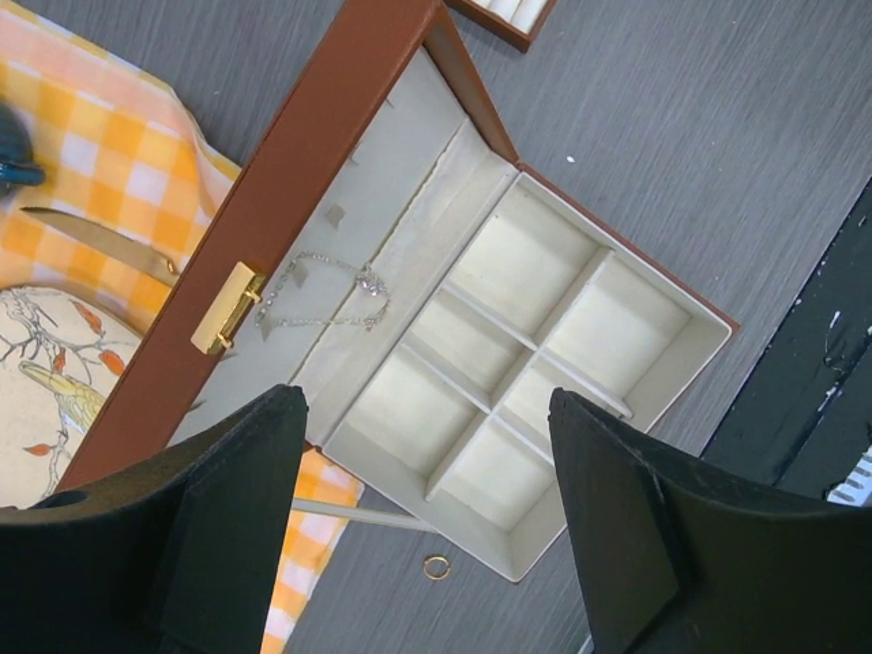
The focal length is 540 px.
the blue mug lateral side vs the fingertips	Left.
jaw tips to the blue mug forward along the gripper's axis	0.22 meters.
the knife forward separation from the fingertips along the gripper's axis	0.23 meters.
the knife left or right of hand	Left.
